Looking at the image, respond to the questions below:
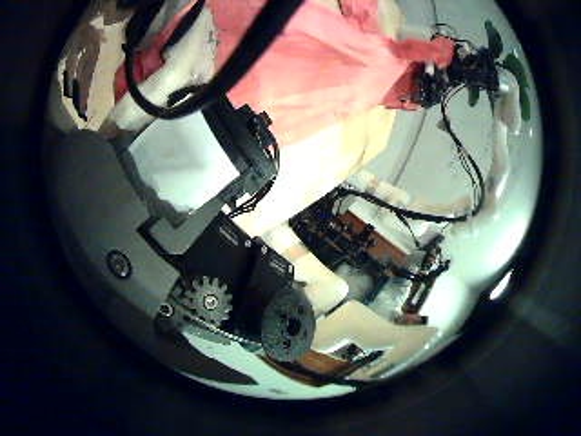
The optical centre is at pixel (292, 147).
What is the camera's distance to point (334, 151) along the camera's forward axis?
38.9cm

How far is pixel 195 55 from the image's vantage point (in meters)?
0.102

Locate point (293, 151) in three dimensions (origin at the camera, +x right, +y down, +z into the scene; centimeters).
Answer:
(0.1, 0.9, 28.3)

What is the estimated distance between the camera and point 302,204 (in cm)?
41.0

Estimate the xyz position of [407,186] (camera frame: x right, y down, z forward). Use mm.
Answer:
(1157, 392, 1092)

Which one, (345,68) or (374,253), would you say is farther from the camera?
(374,253)

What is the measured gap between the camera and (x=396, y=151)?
111.6 cm

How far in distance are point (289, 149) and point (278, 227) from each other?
0.265 m

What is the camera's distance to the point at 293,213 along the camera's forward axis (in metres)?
0.403

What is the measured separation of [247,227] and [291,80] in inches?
13.26

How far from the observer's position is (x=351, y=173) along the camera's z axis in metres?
0.563

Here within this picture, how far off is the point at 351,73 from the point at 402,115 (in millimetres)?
1123

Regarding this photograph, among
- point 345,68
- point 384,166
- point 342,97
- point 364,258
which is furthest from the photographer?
point 384,166

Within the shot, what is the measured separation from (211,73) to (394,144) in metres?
1.448

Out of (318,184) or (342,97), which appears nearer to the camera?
(342,97)

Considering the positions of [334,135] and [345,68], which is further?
[334,135]

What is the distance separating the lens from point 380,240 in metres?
1.246

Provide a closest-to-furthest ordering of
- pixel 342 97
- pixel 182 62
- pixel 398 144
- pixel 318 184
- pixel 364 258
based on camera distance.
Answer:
pixel 182 62
pixel 342 97
pixel 318 184
pixel 364 258
pixel 398 144

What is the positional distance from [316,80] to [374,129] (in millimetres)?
440

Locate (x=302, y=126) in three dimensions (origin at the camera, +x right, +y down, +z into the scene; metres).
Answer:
(0.018, -0.039, 0.254)

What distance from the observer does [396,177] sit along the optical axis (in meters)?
1.176

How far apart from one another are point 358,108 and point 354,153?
9.01 inches

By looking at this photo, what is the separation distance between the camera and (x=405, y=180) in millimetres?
1096
